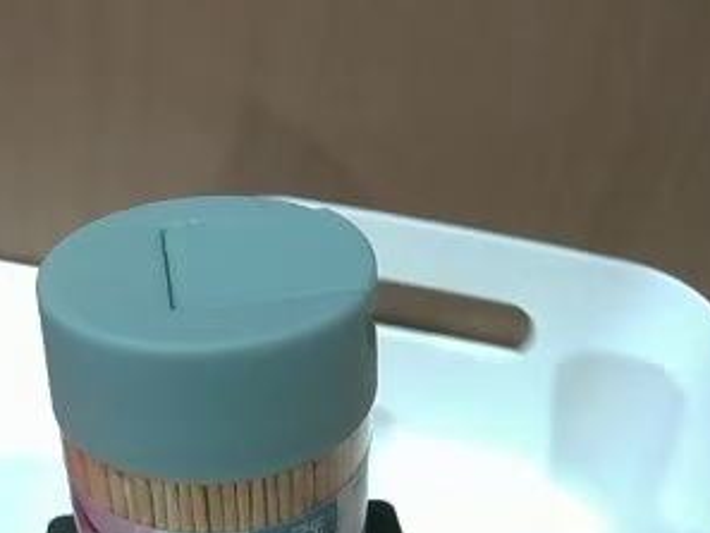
How far into the scene is the point at 386,486, counting from the camera? Roughly is fine. Tell me briefly.

Looks like 0.42 m.

please estimate depth for the point at 190,32
Roughly is fine. Tell me briefly.

Looks like 0.42 m.

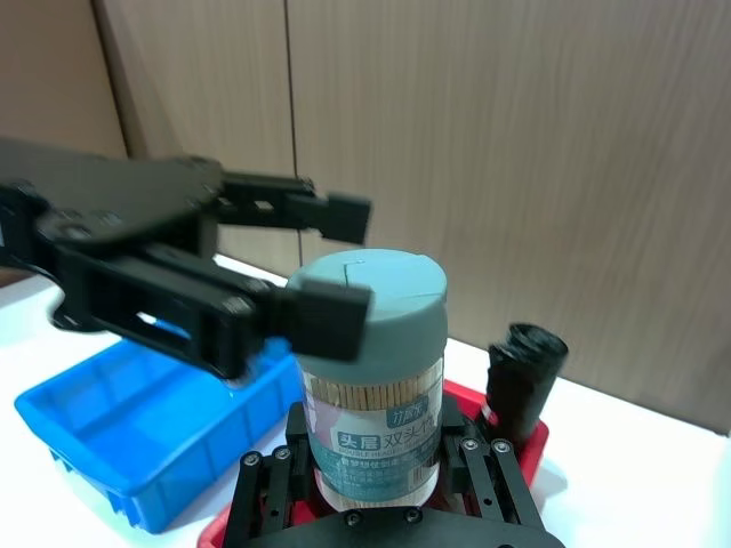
How far into the scene is the point at 83,393, counting from the camera? Roughly is fine. Tell me briefly.

Looks like 0.45 m.

please estimate depth for the point at 637,105
Roughly is fine. Tell me briefly.

Looks like 0.40 m.

